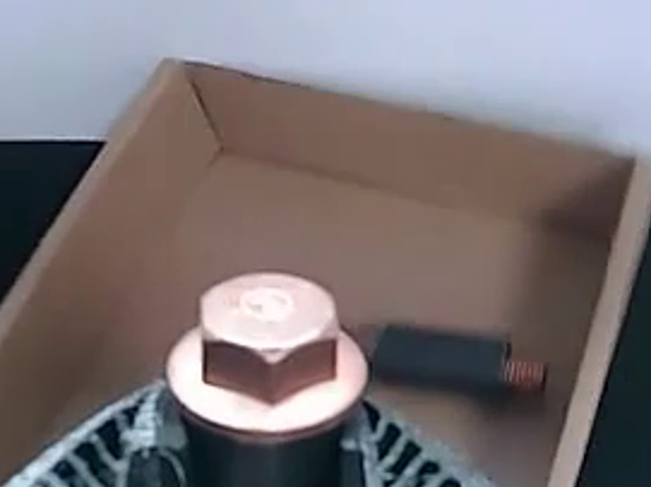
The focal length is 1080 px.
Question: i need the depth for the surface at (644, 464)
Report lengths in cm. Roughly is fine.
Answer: about 29 cm

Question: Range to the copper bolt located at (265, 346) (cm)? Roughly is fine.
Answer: about 12 cm

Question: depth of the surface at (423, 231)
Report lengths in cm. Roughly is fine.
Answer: about 34 cm

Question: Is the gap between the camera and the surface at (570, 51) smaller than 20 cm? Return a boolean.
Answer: false

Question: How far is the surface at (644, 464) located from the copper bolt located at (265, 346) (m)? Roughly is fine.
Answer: about 0.20 m

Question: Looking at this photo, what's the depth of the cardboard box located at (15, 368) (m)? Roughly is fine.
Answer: about 0.30 m

